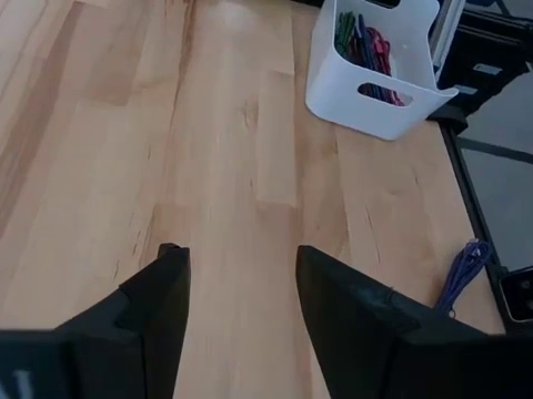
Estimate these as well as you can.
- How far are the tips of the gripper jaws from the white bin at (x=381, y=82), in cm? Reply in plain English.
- Right now, the white bin at (x=381, y=82) is 32.8 centimeters from the gripper tips.
